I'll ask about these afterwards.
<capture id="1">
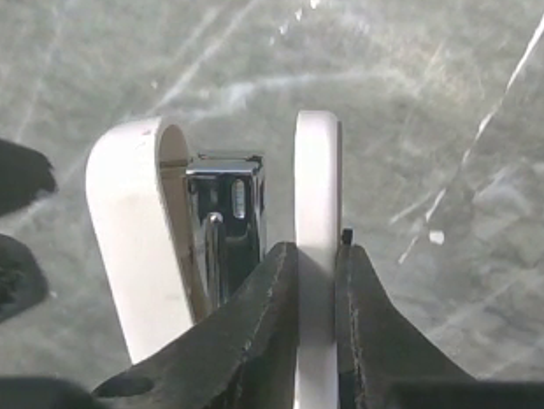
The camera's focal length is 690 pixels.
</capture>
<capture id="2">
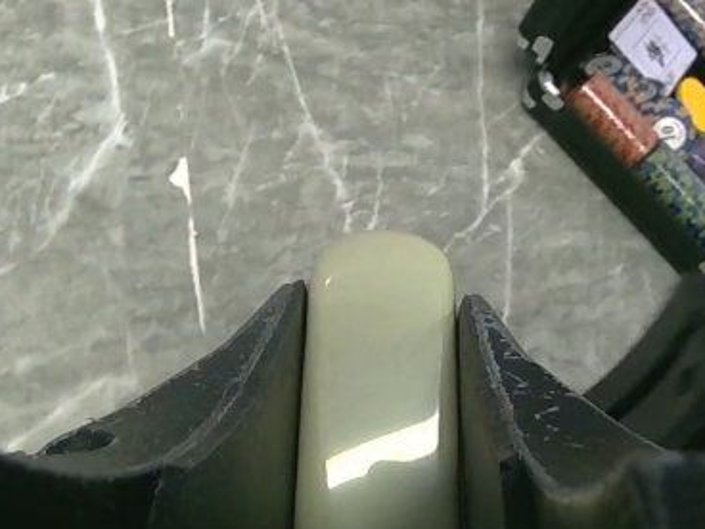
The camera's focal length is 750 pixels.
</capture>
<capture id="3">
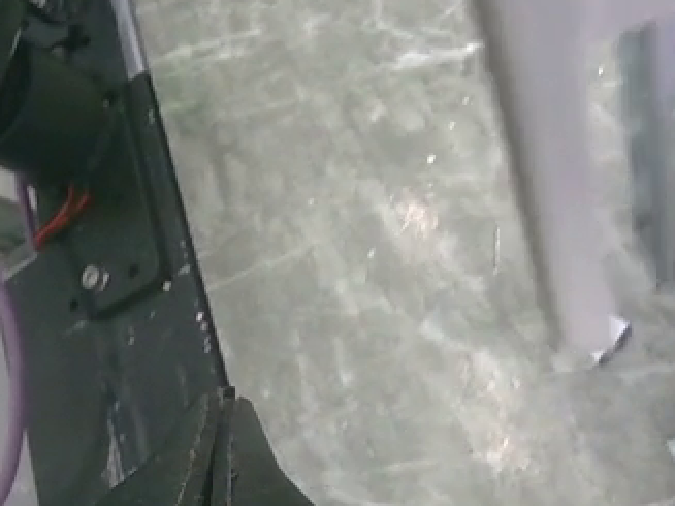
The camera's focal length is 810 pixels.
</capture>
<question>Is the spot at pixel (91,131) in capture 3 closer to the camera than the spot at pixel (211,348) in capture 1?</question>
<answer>no</answer>
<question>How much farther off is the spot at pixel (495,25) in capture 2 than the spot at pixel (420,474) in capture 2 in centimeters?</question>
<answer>~43.9 cm</answer>
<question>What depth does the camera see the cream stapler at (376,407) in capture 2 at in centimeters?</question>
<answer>~12.7 cm</answer>
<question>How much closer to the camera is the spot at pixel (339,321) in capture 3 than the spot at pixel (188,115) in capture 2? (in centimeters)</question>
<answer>9.0 cm</answer>
